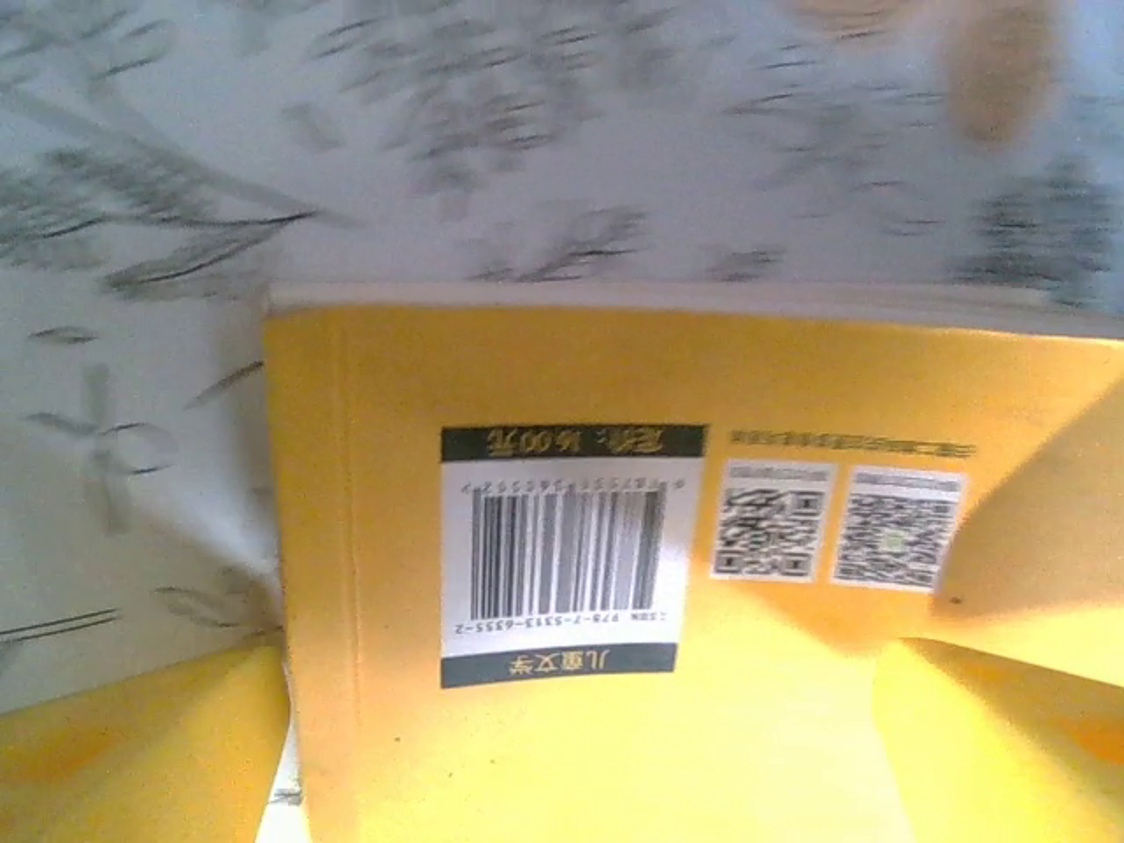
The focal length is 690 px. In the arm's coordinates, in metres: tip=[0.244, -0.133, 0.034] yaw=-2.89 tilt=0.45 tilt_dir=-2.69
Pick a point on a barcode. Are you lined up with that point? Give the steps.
Barcode: pixel (559, 554)
Spot straight below the gripper: (563, 647)
Error right in the picture ≈ 0.000 m
Error up in the picture ≈ 0.016 m
Picture right, in the arm's axes = (cos(yaw), sin(yaw)) = (cos(-2.89), sin(-2.89)) = (-0.969, -0.249)
Picture up, in the arm's axes = (-sin(yaw), cos(yaw)) = (0.249, -0.969)
Move = error right × picture right + error up × picture up = 0.000 × (-0.969, -0.249) + 0.016 × (0.249, -0.969) = (0.004, -0.016) m
Goal = tip + move = (0.244, -0.133) + (0.004, -0.016) = (0.248, -0.149) m
Distance to move = √(0.004² + (-0.016)²) = 0.016 m
Lined up (within 0.02 m)? 0.016 < 0.02, so yes
